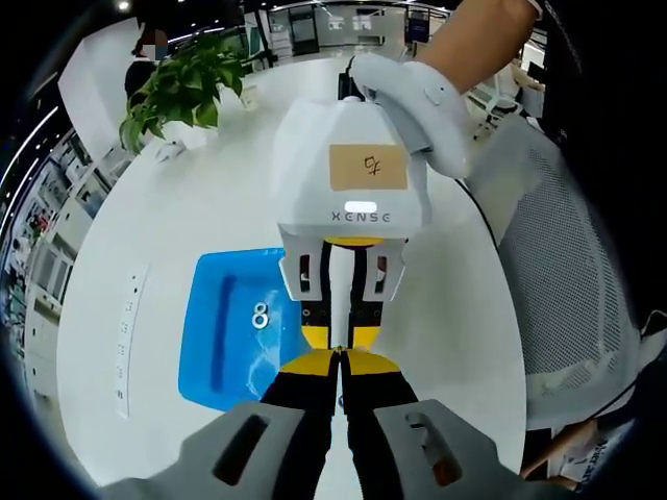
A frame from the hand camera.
- Determine whether pixel [221, 221] is positioned farther from the camera than pixel [307, 156]. True or false?
= true
- Determine whether pixel [254, 349] is positioned farther from the camera than pixel [214, 243]. True or false?
= false
- Determine whether pixel [155, 223] is positioned farther from the camera than pixel [186, 126]. True or false?
= false
- What depth would a depth sensor at the camera report for pixel [218, 106]? Use millimeters. Leave out the unit.
= 400
- Now find how far pixel [186, 126] is from pixel [214, 243]. Use millimeters. Leave out the unit.
= 425
- Distance from pixel [221, 221] to pixel [307, 156]? Use millimeters. Leave out the unit.
= 310
